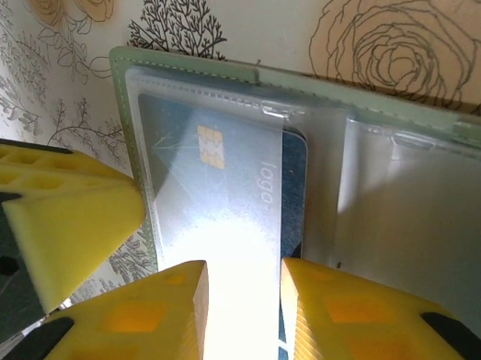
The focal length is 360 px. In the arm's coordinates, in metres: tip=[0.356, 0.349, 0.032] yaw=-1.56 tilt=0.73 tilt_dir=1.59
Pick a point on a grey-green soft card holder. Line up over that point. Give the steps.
Grey-green soft card holder: pixel (418, 194)
Where the gripper would land: (264, 258)
Offset right in the image ≈ 0.033 m
Offset up in the image ≈ 0.034 m
Image right, in the arm's axes = (cos(yaw), sin(yaw)) = (cos(-1.56), sin(-1.56)) = (0.011, -1.000)
Image up, in the arm's axes = (-sin(yaw), cos(yaw)) = (1.000, 0.011)
Move = offset right * image right + offset up * image up = 0.033 * (0.011, -1.000) + 0.034 * (1.000, 0.011) = (0.034, -0.033) m
New position = tip + move = (0.356, 0.349) + (0.034, -0.033) = (0.390, 0.316) m
Distance to move = sqrt(0.034^2 + (-0.033)^2) = 0.047 m
Lined up before moving (within 0.02 m)? 0.047 >= 0.02, so no
